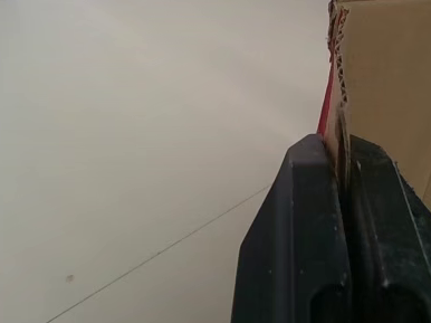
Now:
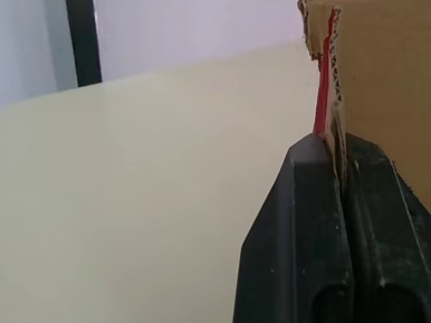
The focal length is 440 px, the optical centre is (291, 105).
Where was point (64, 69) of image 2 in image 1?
out of view
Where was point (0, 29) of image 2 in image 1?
out of view
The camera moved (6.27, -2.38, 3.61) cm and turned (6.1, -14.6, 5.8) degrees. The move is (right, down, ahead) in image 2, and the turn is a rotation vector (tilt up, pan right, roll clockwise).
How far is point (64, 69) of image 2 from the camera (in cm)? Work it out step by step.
Match in image 1: out of view, so can't triangulate
Estimated depth ≈ 74.5 cm
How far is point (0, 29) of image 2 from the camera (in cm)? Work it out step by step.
Match in image 1: out of view, so can't triangulate
Estimated depth ≈ 66.0 cm
